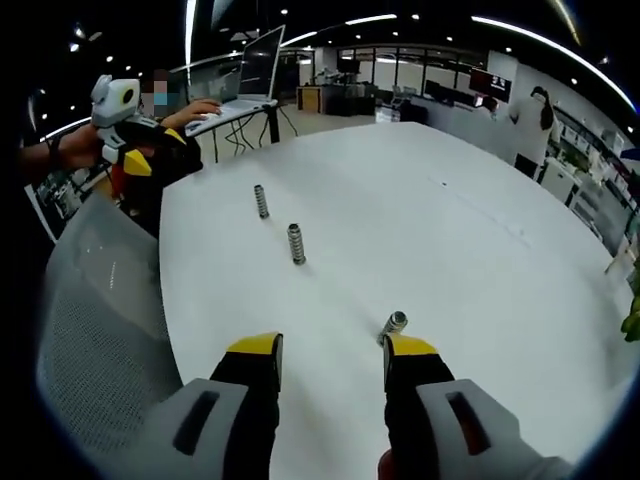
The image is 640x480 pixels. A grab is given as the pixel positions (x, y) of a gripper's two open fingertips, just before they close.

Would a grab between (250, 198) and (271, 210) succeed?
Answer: Yes

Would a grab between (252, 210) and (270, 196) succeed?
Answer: Yes

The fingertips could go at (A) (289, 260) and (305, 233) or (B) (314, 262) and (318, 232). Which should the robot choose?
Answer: A

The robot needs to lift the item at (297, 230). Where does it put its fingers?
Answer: [[285, 245], [309, 247]]

